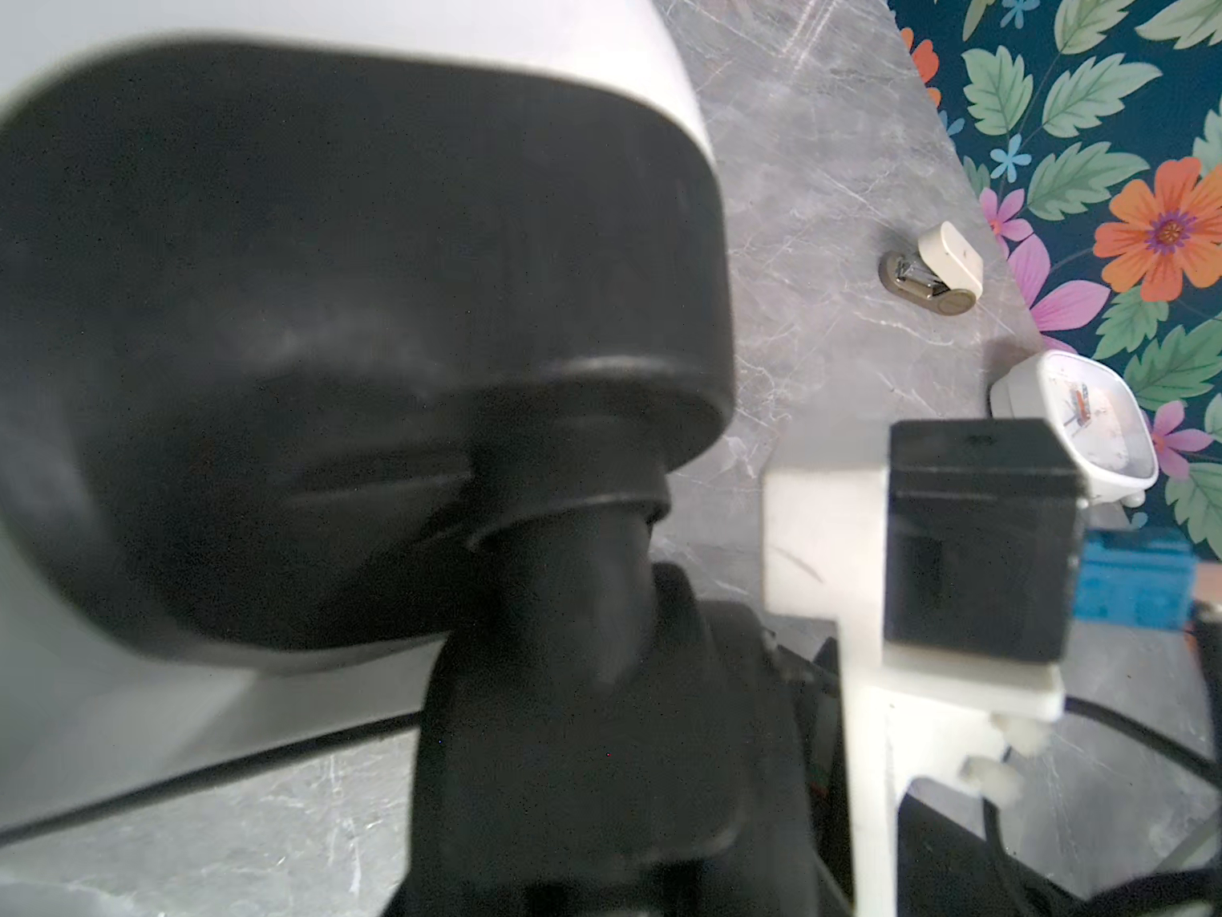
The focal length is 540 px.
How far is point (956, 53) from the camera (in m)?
0.461
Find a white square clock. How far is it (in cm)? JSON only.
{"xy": [1081, 434], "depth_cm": 34.3}
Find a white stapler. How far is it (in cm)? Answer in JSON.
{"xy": [934, 267], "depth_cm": 36.9}
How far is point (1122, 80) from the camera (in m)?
0.376
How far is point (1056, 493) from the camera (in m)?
0.080
